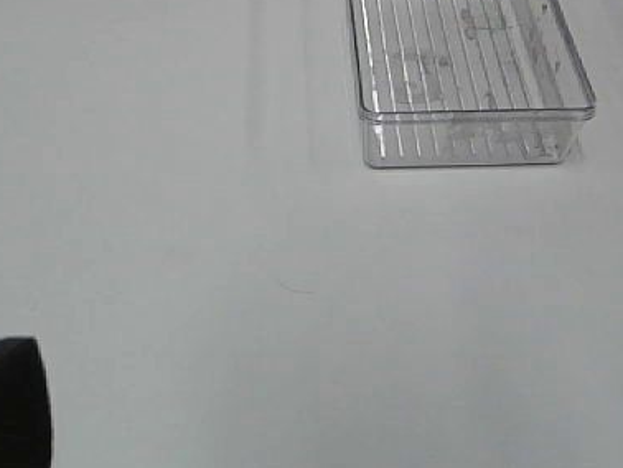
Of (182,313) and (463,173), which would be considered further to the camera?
(463,173)

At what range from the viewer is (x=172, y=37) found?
549 millimetres

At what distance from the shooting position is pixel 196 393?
0.391 metres

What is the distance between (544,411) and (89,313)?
22.7 centimetres

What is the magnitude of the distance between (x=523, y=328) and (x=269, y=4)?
0.299 m

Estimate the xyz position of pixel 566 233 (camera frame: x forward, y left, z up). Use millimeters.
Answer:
(451, -142, 0)

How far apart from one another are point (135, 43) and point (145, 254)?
0.576ft

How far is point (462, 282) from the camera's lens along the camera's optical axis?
1.414ft

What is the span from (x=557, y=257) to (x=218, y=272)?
0.184 meters

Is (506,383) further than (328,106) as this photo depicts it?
No

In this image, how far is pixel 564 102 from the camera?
0.479m

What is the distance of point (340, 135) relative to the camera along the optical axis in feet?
1.624

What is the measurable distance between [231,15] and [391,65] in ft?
0.393

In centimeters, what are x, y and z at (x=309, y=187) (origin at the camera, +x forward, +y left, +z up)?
(47.0, 0.1, 2.7)

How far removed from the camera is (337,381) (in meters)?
0.395

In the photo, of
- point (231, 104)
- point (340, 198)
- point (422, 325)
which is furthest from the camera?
point (231, 104)

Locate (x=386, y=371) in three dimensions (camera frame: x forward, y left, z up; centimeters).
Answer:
(39.8, -3.6, -6.6)

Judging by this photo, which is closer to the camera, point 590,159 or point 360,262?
point 360,262

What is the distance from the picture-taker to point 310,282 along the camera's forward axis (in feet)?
1.411

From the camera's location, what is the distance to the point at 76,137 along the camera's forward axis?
0.490 meters

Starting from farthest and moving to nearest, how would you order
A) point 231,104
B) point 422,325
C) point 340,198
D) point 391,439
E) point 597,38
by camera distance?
point 597,38 → point 231,104 → point 340,198 → point 422,325 → point 391,439

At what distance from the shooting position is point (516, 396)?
391 millimetres

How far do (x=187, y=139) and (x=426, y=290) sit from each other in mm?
173
